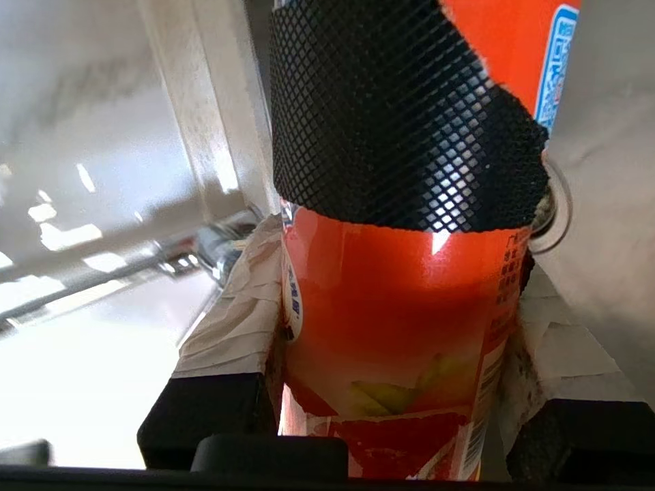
Q: Quick one: depth of the surface at (611, 263)? Report lengths in mm. A rough figure will do. Digits only.
A: 354
Q: Length of the straight line joining the surface at (9, 170) and the surface at (611, 263)? Report lengths in mm. A rough figure will do. Digits only.
A: 521
Q: Tell me how far into the scene the surface at (635, 282) sits, measured from the camera. Report lengths in mm. A rough figure will do. Digits only.
A: 344
Q: Determine whether the surface at (9, 170) is positioned at a distance of less than 300 millimeters from the camera.
A: no
Q: Along the viewing direction, how far away is the surface at (140, 32)? Report lengths in mm. A rough figure will do. Digits only.
A: 402
Q: Next, the distance between the surface at (635, 282) and the surface at (103, 262). Report lengths in mm. A rough figure will do. Digits only.
A: 480
Q: For this image, determine the depth of the surface at (103, 262). Report lengths in mm. A rough figure will do. Digits only.
A: 443
